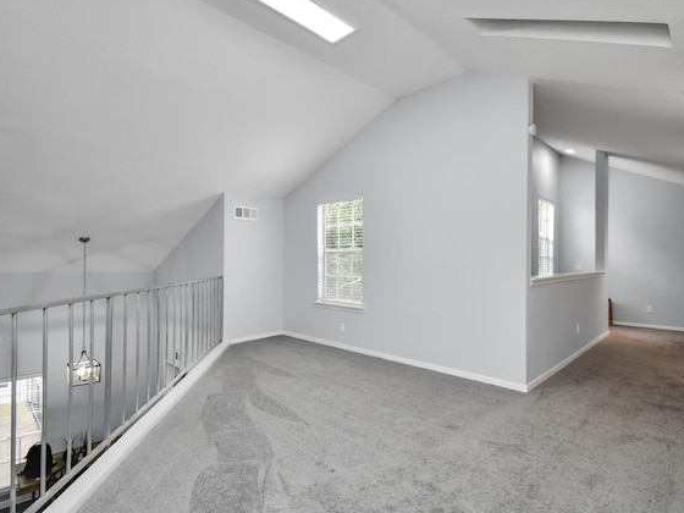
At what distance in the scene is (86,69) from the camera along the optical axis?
122 inches

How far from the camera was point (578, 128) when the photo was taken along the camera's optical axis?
4781 mm

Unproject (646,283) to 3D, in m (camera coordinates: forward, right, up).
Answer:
(6.70, 5.19, -0.47)

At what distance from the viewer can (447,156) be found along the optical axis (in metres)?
4.16

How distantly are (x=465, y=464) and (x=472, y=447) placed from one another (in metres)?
0.23

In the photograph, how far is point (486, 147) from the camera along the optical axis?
3.84 m

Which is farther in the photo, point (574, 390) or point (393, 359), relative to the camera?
point (393, 359)

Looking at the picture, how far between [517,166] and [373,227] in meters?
1.83

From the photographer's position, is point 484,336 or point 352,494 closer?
point 352,494

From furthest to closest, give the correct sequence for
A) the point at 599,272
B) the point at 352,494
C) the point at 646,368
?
the point at 599,272 → the point at 646,368 → the point at 352,494

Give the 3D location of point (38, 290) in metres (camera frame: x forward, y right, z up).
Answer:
(5.85, -4.29, -0.48)

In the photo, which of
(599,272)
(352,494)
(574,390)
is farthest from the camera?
(599,272)

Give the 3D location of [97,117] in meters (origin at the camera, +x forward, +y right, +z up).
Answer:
(3.52, -2.09, 1.19)

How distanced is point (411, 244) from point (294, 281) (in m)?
2.13

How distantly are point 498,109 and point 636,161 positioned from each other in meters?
3.44

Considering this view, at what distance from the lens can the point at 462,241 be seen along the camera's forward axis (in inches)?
158

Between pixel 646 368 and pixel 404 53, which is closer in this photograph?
pixel 404 53

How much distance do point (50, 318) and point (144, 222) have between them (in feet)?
7.22

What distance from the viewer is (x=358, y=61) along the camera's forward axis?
3.75 meters

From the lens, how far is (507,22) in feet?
9.06

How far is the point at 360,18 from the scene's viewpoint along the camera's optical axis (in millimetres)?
2988

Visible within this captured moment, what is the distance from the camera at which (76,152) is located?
12.4ft

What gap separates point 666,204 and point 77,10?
26.5ft
